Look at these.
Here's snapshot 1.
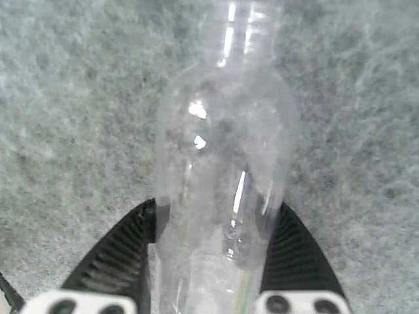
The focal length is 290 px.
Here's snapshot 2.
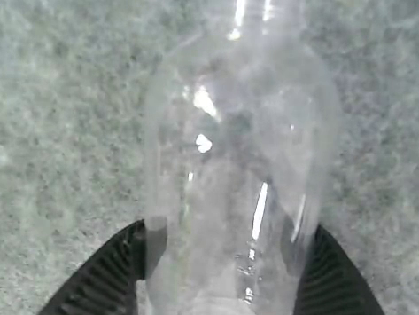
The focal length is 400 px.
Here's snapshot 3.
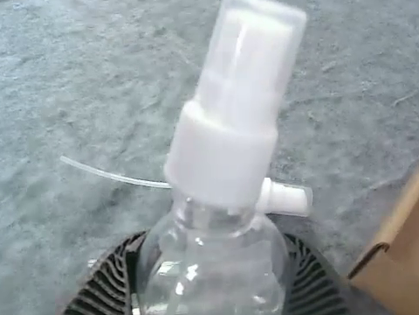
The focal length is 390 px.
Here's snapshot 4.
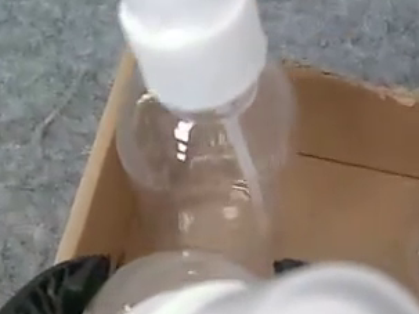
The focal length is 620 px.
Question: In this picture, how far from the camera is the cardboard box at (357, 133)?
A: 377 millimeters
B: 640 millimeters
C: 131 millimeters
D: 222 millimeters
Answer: D

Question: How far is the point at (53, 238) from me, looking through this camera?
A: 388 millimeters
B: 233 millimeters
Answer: B

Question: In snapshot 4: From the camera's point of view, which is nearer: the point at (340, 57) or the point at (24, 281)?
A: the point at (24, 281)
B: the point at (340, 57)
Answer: A

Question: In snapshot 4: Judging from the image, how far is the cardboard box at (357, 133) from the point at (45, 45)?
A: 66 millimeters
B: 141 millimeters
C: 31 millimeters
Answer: B

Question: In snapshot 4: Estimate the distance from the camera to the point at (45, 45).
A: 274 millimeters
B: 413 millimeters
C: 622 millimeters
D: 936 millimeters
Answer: A

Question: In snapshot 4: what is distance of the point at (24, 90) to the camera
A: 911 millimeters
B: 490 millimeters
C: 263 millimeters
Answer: C

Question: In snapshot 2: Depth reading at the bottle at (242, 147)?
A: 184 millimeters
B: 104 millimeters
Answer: B

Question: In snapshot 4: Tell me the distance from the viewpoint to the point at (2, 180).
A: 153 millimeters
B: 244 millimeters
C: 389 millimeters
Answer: B

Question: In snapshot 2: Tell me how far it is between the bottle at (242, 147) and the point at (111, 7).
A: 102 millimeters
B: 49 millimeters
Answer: B

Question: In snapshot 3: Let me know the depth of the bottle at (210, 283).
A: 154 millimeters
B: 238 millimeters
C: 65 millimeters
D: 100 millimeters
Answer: D

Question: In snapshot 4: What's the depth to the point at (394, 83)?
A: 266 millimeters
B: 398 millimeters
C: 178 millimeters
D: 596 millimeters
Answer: A

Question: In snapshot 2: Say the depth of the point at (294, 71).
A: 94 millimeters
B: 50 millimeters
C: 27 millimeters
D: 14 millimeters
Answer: A

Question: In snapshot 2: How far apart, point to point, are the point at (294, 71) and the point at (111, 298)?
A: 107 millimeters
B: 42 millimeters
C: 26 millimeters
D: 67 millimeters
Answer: D

